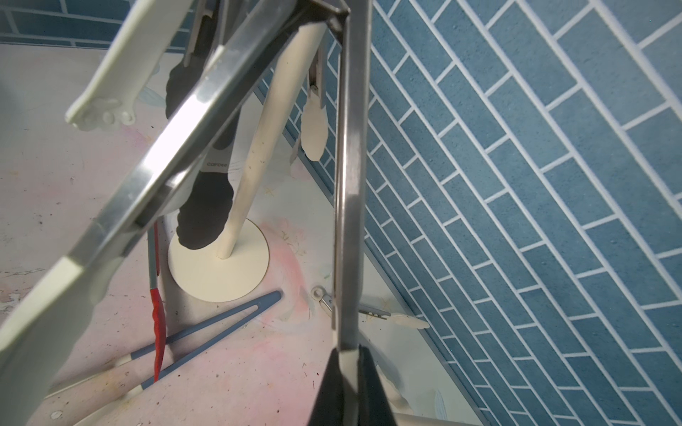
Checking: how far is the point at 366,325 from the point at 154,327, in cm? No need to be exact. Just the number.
34
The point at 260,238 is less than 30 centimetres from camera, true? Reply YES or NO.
NO
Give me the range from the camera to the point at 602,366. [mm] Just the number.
371
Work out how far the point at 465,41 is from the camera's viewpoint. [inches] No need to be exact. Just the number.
13
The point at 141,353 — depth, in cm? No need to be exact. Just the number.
28
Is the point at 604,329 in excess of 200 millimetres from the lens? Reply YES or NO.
YES
